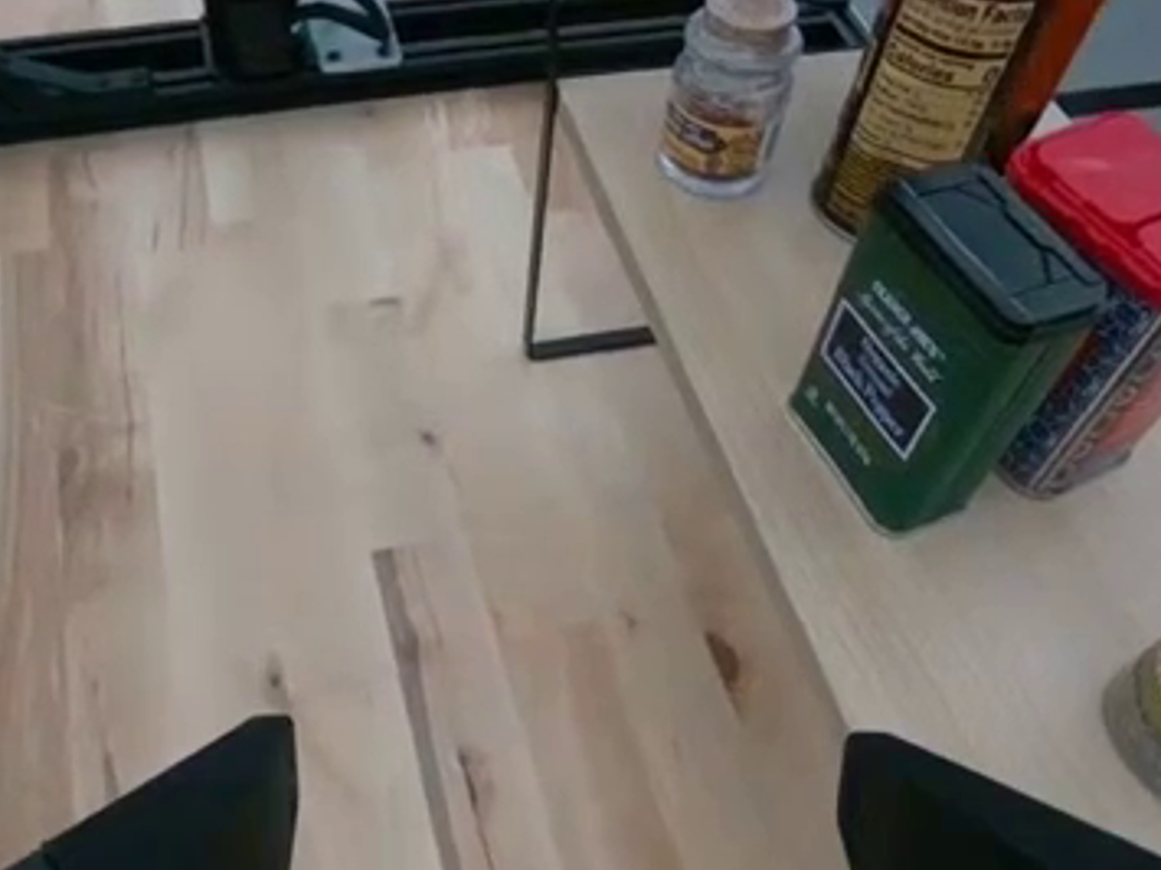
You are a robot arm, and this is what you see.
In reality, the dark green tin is 2.3 inches wide.
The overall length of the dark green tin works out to 3.3 inches.
